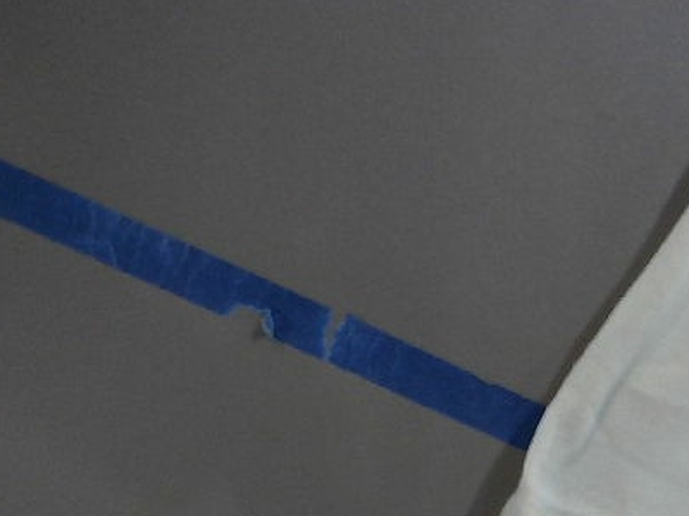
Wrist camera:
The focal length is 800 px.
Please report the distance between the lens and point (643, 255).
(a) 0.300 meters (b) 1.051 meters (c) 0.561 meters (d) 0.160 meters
d
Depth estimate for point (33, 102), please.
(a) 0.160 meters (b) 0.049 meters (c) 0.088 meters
a
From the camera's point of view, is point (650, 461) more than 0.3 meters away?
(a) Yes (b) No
b
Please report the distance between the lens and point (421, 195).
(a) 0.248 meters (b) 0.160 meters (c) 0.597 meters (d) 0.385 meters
b
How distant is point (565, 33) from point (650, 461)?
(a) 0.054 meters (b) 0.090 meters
b
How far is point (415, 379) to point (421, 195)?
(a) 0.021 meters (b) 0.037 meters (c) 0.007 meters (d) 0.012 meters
b
